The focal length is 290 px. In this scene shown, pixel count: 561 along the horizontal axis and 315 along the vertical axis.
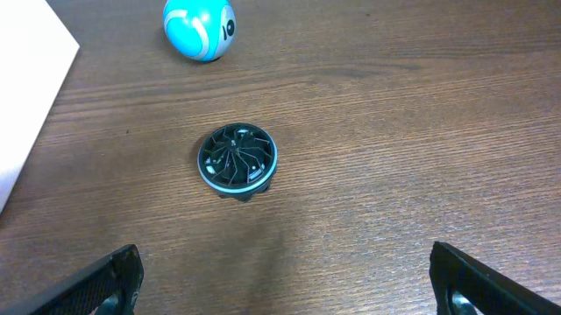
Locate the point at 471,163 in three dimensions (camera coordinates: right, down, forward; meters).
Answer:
(0.142, 0.005, 0.207)

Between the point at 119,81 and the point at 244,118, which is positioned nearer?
the point at 244,118

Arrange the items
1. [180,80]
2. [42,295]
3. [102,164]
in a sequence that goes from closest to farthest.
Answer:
[42,295], [102,164], [180,80]

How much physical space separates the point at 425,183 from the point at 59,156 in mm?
274

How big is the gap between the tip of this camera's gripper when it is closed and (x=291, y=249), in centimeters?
8.8

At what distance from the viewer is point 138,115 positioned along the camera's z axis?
23.4 centimetres

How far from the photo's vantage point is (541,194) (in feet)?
0.633

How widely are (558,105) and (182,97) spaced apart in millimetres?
312

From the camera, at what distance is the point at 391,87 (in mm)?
244

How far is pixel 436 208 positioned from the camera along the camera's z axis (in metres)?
0.190

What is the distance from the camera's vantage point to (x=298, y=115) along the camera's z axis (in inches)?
9.10

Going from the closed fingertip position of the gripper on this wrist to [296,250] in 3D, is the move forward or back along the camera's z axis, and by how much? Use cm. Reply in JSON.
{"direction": "forward", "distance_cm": 8.4}

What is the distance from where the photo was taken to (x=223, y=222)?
0.618 feet

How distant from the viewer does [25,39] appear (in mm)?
214

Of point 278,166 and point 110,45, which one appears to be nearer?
point 278,166

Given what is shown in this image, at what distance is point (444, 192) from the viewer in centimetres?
19.6

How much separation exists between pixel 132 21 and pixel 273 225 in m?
0.266

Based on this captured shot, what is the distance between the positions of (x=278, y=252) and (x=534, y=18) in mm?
345

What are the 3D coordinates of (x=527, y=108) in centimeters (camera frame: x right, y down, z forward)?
(20.4, -4.0, 23.1)

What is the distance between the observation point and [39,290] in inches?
6.67

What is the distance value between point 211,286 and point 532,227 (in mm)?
207

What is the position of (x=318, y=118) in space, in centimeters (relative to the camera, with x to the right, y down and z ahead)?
(3.3, -3.1, 23.0)

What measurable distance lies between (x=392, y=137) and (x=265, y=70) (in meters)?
0.124

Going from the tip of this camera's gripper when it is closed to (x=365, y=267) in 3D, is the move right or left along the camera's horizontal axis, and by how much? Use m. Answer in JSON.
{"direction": "right", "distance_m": 0.054}

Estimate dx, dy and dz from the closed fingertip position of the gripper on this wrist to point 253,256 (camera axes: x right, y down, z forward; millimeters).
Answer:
(-15, 28, 82)

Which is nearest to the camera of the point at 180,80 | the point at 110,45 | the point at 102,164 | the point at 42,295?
the point at 42,295

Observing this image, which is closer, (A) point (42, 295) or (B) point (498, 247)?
(A) point (42, 295)
